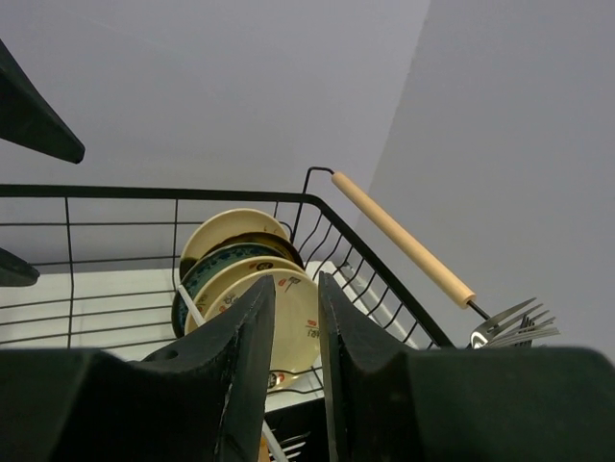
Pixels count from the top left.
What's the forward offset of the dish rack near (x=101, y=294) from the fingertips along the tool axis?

Approx. 0.173m.

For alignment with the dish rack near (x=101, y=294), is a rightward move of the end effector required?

No.

